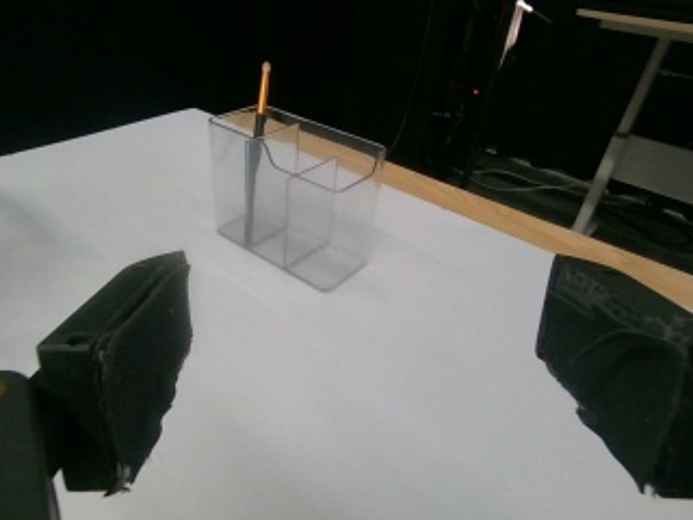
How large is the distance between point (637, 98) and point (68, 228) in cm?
156.1

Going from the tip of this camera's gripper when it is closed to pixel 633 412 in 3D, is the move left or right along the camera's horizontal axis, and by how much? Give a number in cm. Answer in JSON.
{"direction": "right", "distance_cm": 3.9}

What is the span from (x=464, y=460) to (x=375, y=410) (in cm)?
5.4

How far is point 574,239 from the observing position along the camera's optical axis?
0.506 meters

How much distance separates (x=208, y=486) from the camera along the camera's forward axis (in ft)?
0.743

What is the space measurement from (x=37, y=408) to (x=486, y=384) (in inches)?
10.88

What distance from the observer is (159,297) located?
0.081 metres

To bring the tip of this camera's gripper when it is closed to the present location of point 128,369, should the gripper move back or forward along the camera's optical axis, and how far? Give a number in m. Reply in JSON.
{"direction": "back", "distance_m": 0.041}

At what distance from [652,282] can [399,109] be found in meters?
1.167

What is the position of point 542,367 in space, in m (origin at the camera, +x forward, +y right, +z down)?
(0.319, 0.129, 0.071)

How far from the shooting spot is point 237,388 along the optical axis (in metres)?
0.276

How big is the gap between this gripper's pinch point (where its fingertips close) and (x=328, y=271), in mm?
237

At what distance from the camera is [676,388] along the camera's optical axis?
6.3 centimetres

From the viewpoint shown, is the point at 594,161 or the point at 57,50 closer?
the point at 57,50

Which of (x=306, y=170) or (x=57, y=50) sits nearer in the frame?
(x=306, y=170)

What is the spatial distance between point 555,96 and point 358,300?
1928 millimetres

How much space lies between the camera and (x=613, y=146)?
4.936 ft

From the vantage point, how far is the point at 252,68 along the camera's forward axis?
1531mm

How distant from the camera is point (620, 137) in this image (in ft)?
4.875

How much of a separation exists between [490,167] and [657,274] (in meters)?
1.774

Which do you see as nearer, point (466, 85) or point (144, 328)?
point (144, 328)

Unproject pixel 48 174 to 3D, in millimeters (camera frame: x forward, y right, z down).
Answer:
(460, -304, -87)

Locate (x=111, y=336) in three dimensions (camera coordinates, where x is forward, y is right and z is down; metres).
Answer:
(0.067, -0.035, 0.011)

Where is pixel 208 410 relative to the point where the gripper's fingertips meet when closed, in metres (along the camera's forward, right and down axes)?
(0.149, -0.080, 0.079)

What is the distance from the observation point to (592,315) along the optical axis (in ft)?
0.245

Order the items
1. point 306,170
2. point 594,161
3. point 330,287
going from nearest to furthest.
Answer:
point 330,287 → point 306,170 → point 594,161

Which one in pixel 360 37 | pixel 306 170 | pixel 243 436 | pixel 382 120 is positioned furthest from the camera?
pixel 382 120
